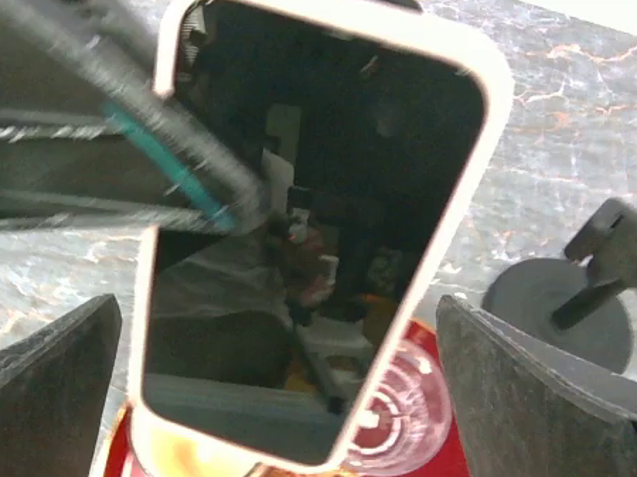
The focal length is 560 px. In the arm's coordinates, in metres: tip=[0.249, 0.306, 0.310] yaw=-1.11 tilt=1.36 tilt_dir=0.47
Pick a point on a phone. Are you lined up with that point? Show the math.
Phone: at (316, 203)
Going straight down, the gripper lands at: (280, 320)
Gap right in the picture ≈ 0.012 m
Gap up in the picture ≈ 0.019 m
Picture right, in the arm's axes = (cos(yaw), sin(yaw)) = (cos(-1.11), sin(-1.11)) = (0.445, -0.896)
Picture up, in the arm's axes = (-sin(yaw), cos(yaw)) = (0.896, 0.445)
Move = gap right × picture right + gap up × picture up = 0.012 × (0.445, -0.896) + 0.019 × (0.896, 0.445) = (0.022, -0.002) m
Goal = tip + move = (0.249, 0.306) + (0.022, -0.002) = (0.271, 0.304) m
Length of the move = √(0.022² + (-0.002)²) = 0.022 m
Lined up (within 0.02 m)? 0.022 ≥ 0.02, so no
